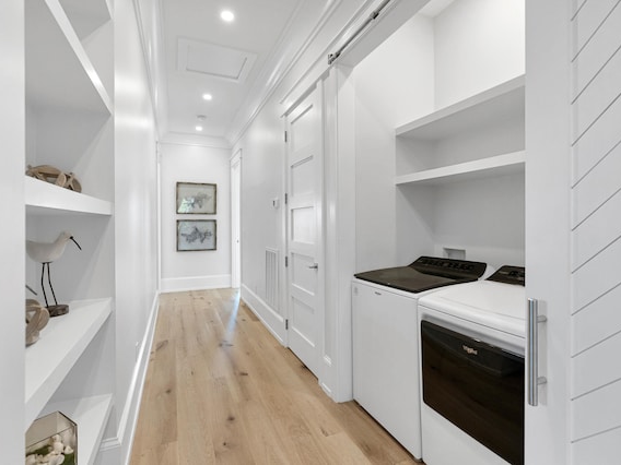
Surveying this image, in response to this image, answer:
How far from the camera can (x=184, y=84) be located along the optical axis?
3.51 metres

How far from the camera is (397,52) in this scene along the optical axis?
2217 mm

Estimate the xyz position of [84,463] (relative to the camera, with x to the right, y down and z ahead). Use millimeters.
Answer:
(-702, 719, 979)

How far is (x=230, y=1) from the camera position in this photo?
2232mm

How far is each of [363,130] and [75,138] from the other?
157 cm

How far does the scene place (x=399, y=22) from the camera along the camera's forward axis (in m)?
1.64

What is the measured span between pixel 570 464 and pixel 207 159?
5666 mm

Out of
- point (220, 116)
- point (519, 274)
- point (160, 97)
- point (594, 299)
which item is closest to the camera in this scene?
point (594, 299)

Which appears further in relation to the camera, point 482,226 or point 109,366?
point 482,226

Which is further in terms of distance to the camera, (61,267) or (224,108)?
(224,108)

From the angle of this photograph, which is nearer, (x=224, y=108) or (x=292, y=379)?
(x=292, y=379)

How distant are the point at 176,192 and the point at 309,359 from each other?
397 cm

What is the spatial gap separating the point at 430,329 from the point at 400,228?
3.02 ft

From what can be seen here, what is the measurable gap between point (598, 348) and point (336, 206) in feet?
4.83

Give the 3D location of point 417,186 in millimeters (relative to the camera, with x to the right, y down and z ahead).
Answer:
(756, -330, 2243)

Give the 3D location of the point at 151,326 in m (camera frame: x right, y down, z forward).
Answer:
(-1.61, 0.96, 3.19)

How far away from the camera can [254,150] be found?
4001 millimetres

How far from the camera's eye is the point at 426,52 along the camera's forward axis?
234 centimetres

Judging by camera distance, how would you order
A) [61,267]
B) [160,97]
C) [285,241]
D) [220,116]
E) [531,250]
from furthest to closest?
1. [220,116]
2. [160,97]
3. [285,241]
4. [61,267]
5. [531,250]

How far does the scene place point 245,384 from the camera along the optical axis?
228cm

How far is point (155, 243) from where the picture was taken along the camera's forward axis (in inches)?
165

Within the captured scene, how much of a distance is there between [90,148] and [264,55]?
2.17 meters

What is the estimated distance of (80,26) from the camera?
3.96 feet
